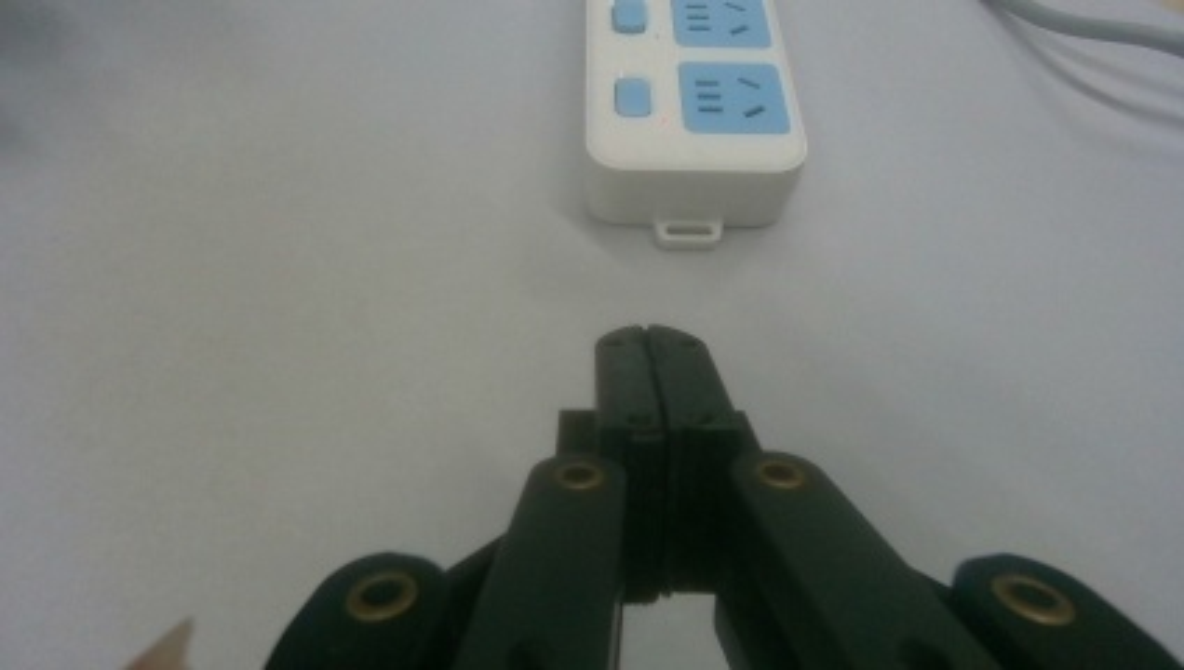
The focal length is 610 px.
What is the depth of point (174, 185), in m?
0.213
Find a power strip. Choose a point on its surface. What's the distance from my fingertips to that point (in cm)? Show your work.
Where the fingertips would meet: at (639, 370), depth ≈ 11.2 cm
Power strip: at (693, 127), depth ≈ 19.3 cm
Forward = object depth − fingertip depth = 19.3 − 11.2 = 8.1 cm
Right of the fingertips ≈ 2.4 cm
Down from the fingertips ≈ -7.3 cm
Distance = √(forward² + right² + down²) = √(8.1² + 2.4² + (-7.3)²) = 11.2 cm
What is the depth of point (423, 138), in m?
0.227
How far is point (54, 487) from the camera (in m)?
0.162
